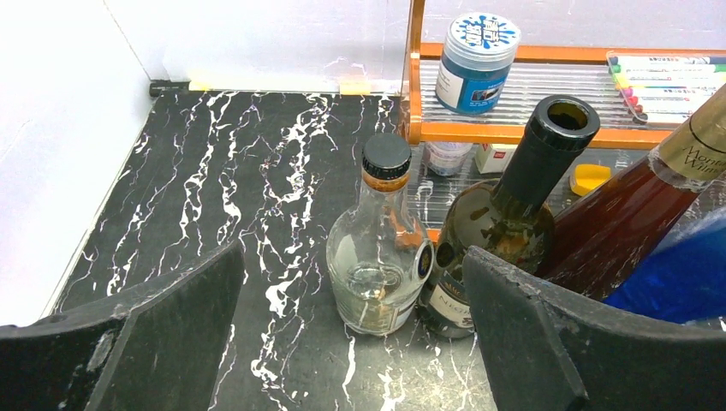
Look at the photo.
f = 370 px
If x were measured rightward from the left edge, which of the dark bottle @ (x=500, y=220) and the image centre would have the higher x, the centre or the object? -> the object
Suppose the wine bottle @ (x=613, y=226) gets flicked horizontally so it leaves the picture as soon as possible. Does it go left or right? -> right
To extend this photo's scene beyond the gripper, continuing away from the dark bottle @ (x=500, y=220), should I add canvas on the left or right edge? -> left
If the camera rolled a half turn around its lens axis, which side of the image would the wine bottle @ (x=613, y=226) be on, right or left? -> left
